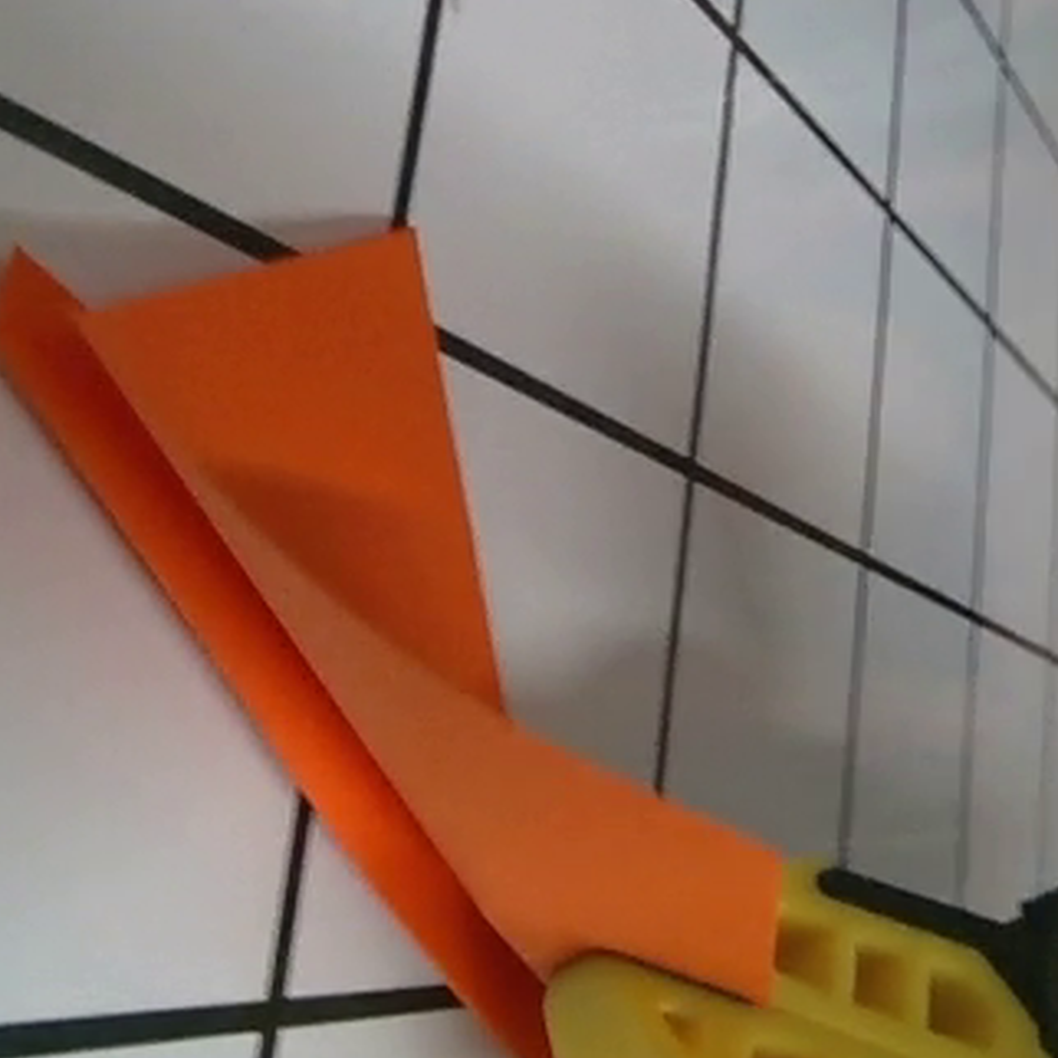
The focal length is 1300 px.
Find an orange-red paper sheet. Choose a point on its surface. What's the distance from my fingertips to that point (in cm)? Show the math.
Where the fingertips would meet: at (460, 911), depth ≈ 9.4 cm
Orange-red paper sheet: at (254, 422), depth ≈ 17.1 cm
Forward = object depth - fingertip depth = 17.1 - 9.4 = 7.7 cm
Right of the fingertips ≈ -2.6 cm
Down from the fingertips ≈ -3.6 cm
Straight-line distance = √(forward² + right² + down²) = √(7.7² + (-2.6)² + (-3.6)²) = 8.9 cm
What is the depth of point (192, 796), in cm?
16.4
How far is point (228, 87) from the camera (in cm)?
17.2
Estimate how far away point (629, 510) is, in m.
0.251
